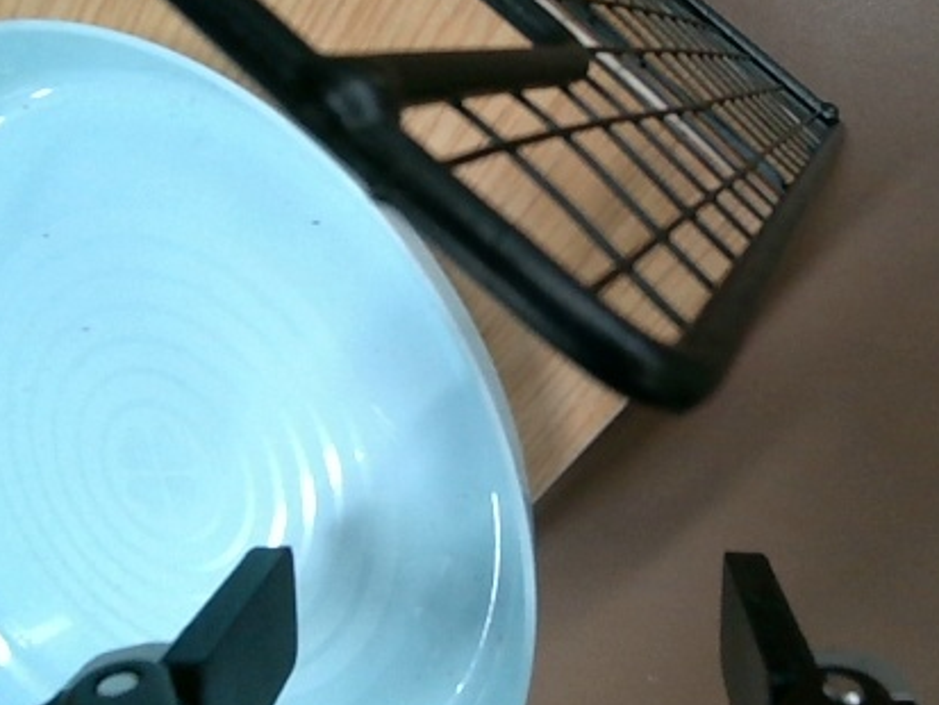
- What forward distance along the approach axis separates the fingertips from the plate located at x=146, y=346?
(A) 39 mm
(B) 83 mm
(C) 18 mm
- (C) 18 mm
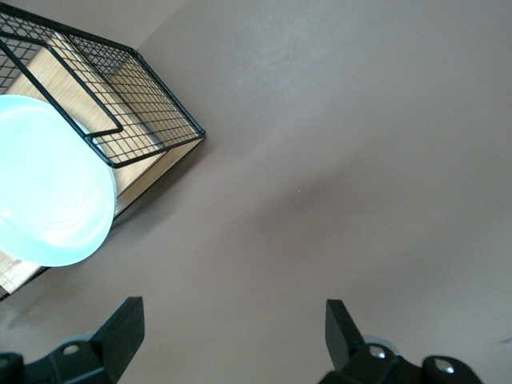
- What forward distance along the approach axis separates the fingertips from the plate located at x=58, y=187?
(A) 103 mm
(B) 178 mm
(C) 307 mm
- (B) 178 mm
